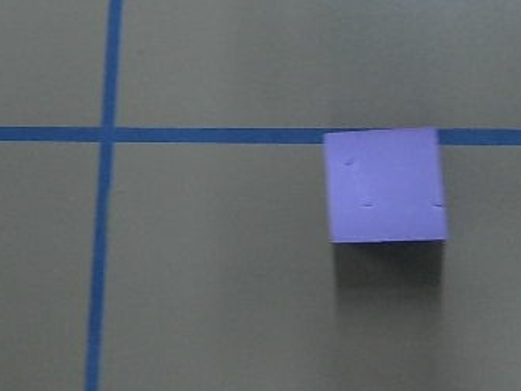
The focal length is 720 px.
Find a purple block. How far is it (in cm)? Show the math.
Position in the image: (382, 172)
Edge pixels: (328, 189), (442, 182)
Size in pixels = √((442 − 328)² + (189 − 182)²) = 114 px
Actual size ≈ 6.1 cm
Distance from the camera = focal length × actual size ÷ size in pixels = 720 × 6.1 ÷ 114 = 38.5 cm
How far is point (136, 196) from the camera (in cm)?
47.6
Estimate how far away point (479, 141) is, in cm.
44.1
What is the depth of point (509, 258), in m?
0.43
